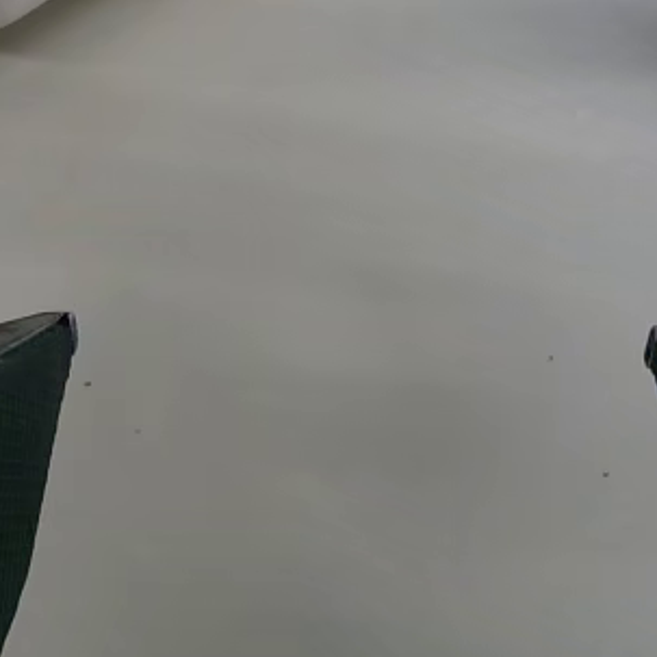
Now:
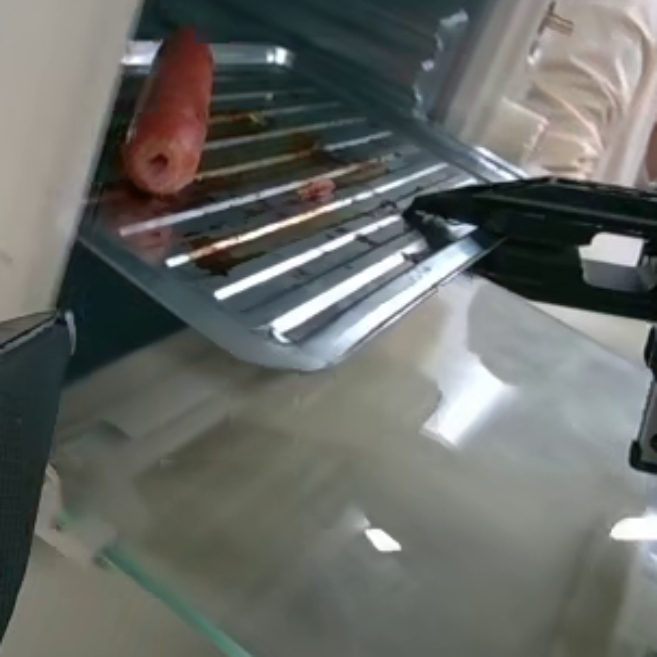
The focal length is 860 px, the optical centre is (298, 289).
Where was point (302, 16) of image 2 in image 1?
out of view
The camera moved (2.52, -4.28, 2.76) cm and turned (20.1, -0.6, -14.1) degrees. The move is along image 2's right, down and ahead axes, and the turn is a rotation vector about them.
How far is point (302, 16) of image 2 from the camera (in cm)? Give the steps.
Same point in image 1: out of view, so can't triangulate
Depth ≈ 43.2 cm
